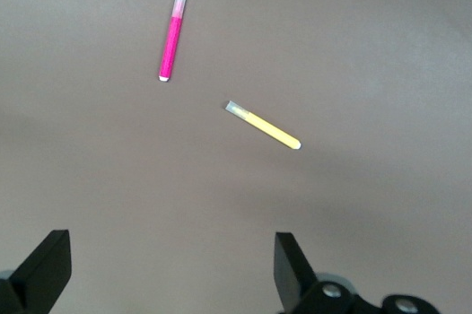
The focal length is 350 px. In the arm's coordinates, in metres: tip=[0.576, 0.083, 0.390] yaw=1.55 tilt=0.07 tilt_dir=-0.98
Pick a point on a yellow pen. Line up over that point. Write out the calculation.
Yellow pen: at (231, 108)
Going straight down, the gripper lands at: (203, 113)
Error right in the image: about 0.045 m
Error up in the image: about 0.009 m
Image right, in the arm's axes = (cos(yaw), sin(yaw)) = (cos(1.55), sin(1.55)) = (0.021, 1.000)
Image up, in the arm's axes = (-sin(yaw), cos(yaw)) = (-1.000, 0.021)
Move = error right * image right + error up * image up = 0.045 * (0.021, 1.000) + 0.009 * (-1.000, 0.021) = (-0.008, 0.045) m
Goal = tip + move = (0.576, 0.083) + (-0.008, 0.045) = (0.568, 0.128) m
Distance to move = sqrt((-0.008)^2 + 0.045^2) = 0.046 m
Lined up before moving (within 0.02 m)? 0.046 >= 0.02, so no
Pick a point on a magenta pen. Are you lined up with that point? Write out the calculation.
Magenta pen: at (166, 67)
Going straight down, the gripper lands at: (203, 113)
Error right in the image: about -0.056 m
Error up in the image: about 0.074 m
Image right, in the arm's axes = (cos(yaw), sin(yaw)) = (cos(1.55), sin(1.55)) = (0.021, 1.000)
Image up, in the arm's axes = (-sin(yaw), cos(yaw)) = (-1.000, 0.021)
Move = error right * image right + error up * image up = -0.056 * (0.021, 1.000) + 0.074 * (-1.000, 0.021) = (-0.075, -0.054) m
Goal = tip + move = (0.576, 0.083) + (-0.075, -0.054) = (0.501, 0.029) m
Distance to move = sqrt((-0.075)^2 + (-0.054)^2) = 0.092 m
Lined up (within 0.02 m)? 0.092 >= 0.02, so no
